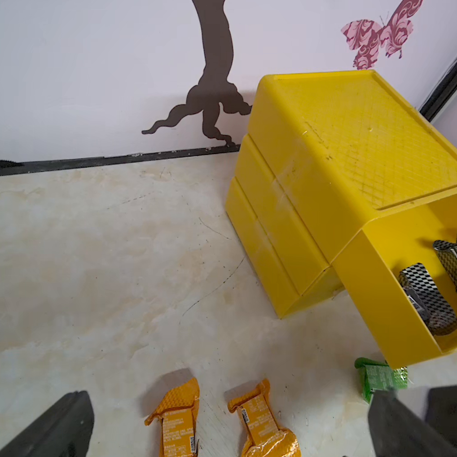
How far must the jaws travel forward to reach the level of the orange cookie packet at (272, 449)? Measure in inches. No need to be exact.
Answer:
5 in
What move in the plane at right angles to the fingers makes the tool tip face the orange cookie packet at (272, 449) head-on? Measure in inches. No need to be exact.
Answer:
right by 2 in, down by 10 in
